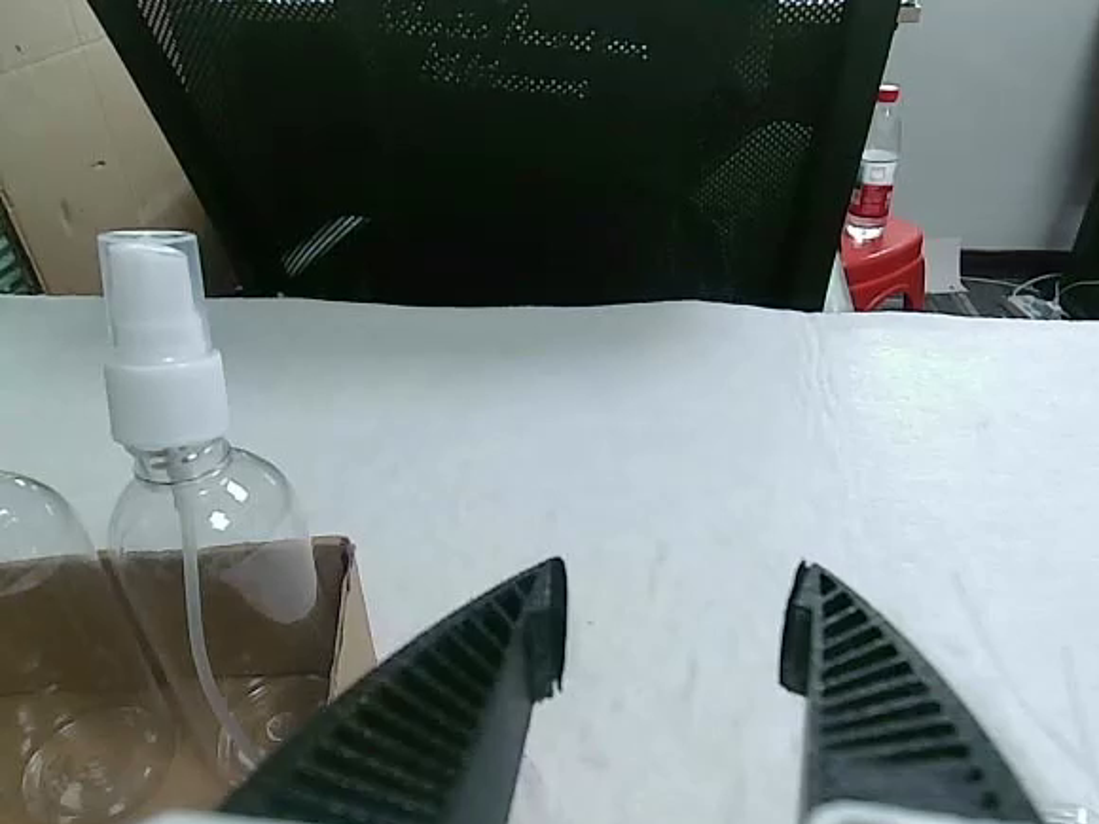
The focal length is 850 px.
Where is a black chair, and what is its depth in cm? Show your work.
Location: (493, 152)
Opposite edges: (177, 156), (861, 156)
Apparent size = 861 − 177 = 684 px
Physical size ≈ 45.6 cm
Depth = focal length × physical size ÷ apparent size = 850 × 45.6 ÷ 684 = 56.7 cm
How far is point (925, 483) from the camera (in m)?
0.340
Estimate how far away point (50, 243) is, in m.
1.035
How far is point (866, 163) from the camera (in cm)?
123.1
